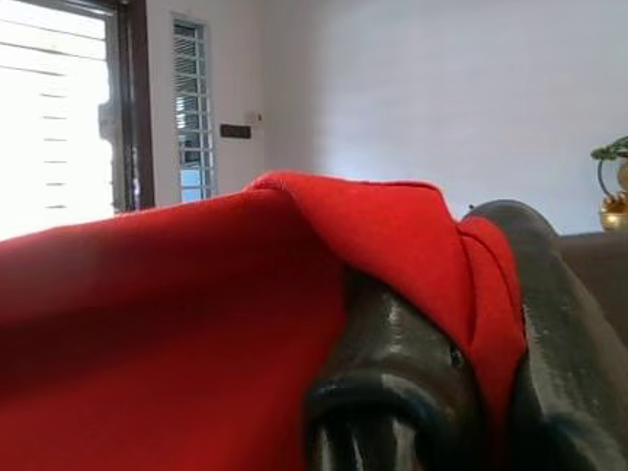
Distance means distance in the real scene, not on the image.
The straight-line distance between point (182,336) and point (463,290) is 5.7 centimeters.
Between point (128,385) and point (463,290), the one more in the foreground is point (463,290).
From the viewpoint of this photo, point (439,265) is 6.4 centimeters away.
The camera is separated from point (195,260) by 9.2 centimeters.
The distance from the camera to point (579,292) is 6.4 centimeters.
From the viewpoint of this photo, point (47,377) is 12.0 centimeters away.
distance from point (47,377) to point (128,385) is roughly 2.0 centimeters
